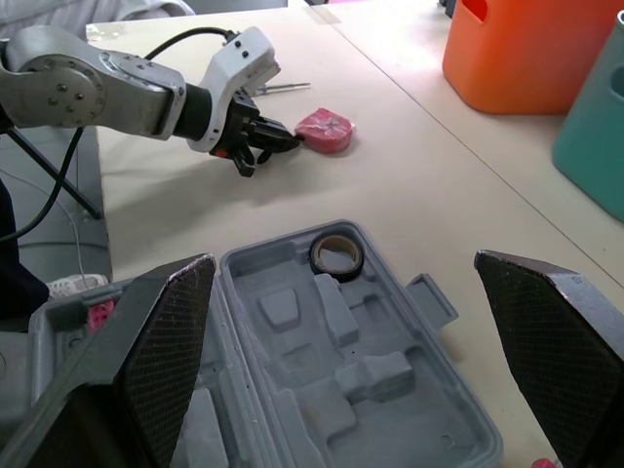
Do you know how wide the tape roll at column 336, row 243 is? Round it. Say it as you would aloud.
Two inches
